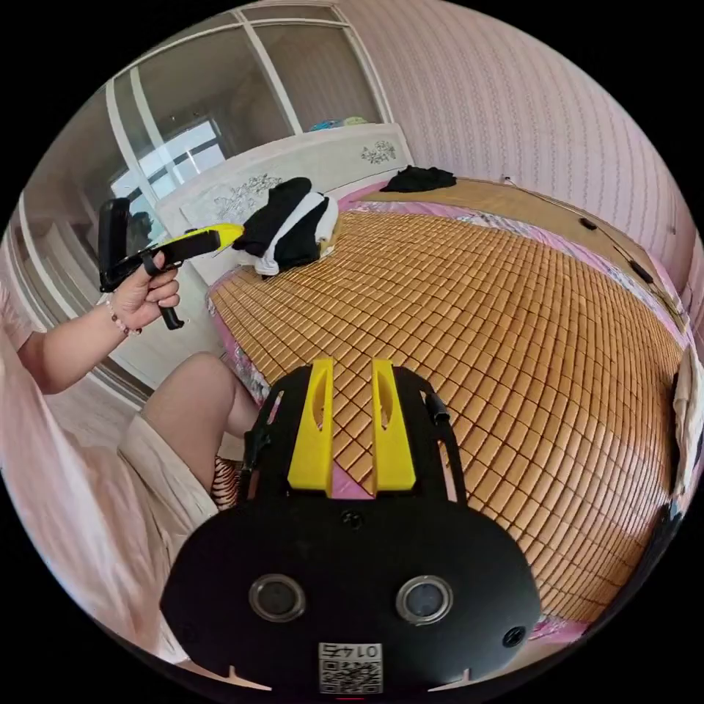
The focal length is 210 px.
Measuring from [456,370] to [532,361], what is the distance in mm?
146

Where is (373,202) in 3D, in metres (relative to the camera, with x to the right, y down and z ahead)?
(0.115, -0.927, 1.021)

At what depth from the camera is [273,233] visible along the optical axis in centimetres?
56.4

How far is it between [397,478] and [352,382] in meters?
0.292

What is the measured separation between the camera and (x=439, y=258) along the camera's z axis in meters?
0.509

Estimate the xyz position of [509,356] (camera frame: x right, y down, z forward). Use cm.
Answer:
(27.0, -0.2, 29.9)

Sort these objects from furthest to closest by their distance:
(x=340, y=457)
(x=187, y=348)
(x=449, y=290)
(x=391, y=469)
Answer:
(x=187, y=348) → (x=449, y=290) → (x=340, y=457) → (x=391, y=469)

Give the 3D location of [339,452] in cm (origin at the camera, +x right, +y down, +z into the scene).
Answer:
(-2.3, 13.9, 28.5)

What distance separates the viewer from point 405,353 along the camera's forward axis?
35.9cm

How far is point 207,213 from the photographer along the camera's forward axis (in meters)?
0.754

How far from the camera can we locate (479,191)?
87.1 cm

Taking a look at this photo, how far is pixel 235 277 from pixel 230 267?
0.206m

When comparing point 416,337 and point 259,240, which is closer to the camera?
point 416,337

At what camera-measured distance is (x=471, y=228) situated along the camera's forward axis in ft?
1.954

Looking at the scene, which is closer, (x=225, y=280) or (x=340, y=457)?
(x=340, y=457)

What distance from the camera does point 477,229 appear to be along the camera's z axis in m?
0.585

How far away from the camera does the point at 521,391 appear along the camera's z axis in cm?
25.9

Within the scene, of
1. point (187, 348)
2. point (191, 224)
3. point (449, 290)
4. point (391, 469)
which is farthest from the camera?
point (187, 348)

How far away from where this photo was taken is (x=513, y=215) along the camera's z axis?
62.2 centimetres

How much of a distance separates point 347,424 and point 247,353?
33.2 centimetres

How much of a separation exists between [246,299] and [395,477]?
2.505ft

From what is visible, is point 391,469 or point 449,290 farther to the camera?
point 449,290

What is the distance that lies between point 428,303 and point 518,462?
0.342 metres
